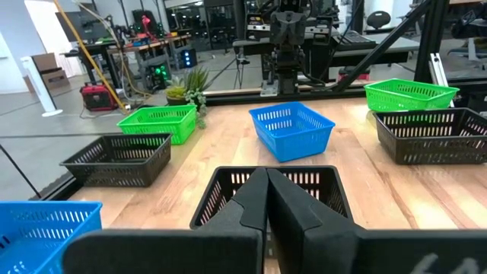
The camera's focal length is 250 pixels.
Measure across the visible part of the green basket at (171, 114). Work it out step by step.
Real size ~ 16.6 cm
Opposite edges: (117, 124), (195, 124)
Size in the image = 195 - 117 = 78 px
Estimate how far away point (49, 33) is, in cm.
434.0
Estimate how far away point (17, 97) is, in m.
4.576
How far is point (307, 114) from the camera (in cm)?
49.2
